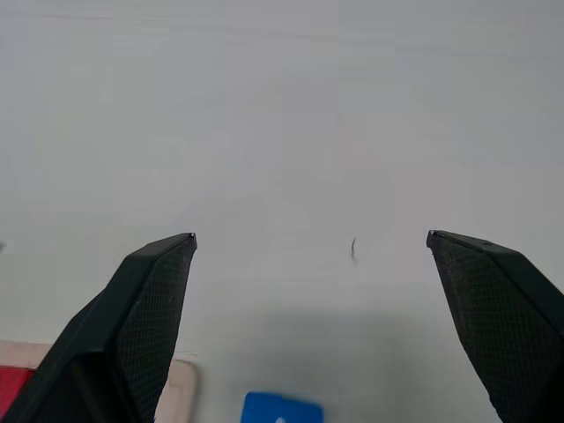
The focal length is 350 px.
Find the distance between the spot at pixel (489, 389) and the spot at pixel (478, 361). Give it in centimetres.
0.6cm
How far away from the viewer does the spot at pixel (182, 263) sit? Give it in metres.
0.092m
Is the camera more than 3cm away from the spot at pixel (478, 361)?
yes
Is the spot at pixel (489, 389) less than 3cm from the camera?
no
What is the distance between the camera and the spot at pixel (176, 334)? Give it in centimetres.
8.5cm
